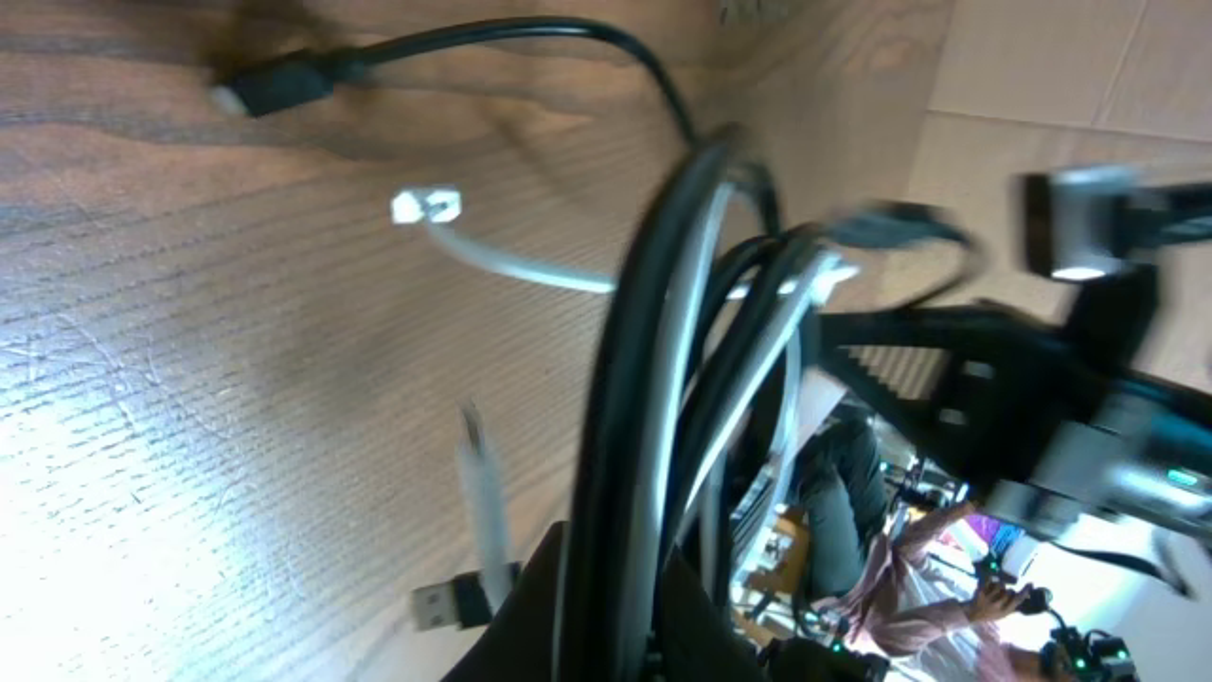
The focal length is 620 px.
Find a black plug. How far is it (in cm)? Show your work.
Pixel: (288, 82)
Opposite edges: (216, 101), (360, 60)
Apparent size = sqrt((360 - 216)^2 + (101 - 60)^2) = 150 px
Physical size ≈ 3.9 cm
Distance = focal length * physical size / apparent size = 620 * 3.9 / 150 = 16.1 cm
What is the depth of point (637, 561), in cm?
7.0
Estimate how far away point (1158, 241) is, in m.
0.20
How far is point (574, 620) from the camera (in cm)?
6.9
